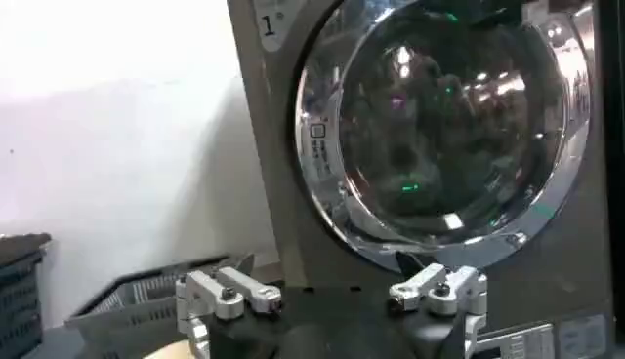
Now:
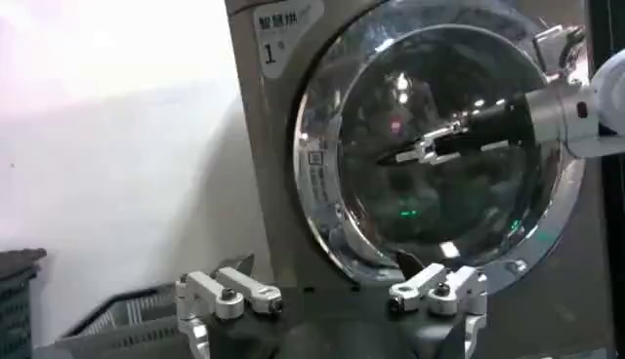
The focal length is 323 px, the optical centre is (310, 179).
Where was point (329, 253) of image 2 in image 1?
[333, 227]
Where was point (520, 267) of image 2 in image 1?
[520, 240]
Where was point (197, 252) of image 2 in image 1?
[200, 233]
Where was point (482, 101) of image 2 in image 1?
[485, 75]
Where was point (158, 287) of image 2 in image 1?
[164, 268]
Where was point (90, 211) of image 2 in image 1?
[92, 195]
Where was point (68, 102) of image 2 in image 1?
[64, 85]
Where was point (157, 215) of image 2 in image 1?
[159, 197]
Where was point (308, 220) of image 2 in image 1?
[311, 195]
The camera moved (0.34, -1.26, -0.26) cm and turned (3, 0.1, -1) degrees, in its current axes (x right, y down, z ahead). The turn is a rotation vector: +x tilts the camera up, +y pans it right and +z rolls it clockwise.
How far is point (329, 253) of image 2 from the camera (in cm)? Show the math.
In image 1: (333, 227)
Lens distortion: small
Without the rotation = (333, 227) rotated by (-3, -0.1, 1) degrees = (332, 245)
Disparity in y = 245 - 253 = -8 px, too small to triangulate
Depth ≈ 53.0 cm
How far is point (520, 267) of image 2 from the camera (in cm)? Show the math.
In image 1: (520, 240)
Lens distortion: small
Without the rotation = (520, 240) rotated by (-3, -0.1, 1) degrees = (520, 261)
Disparity in y = 261 - 267 = -6 px, too small to triangulate
Depth ≈ 54.6 cm
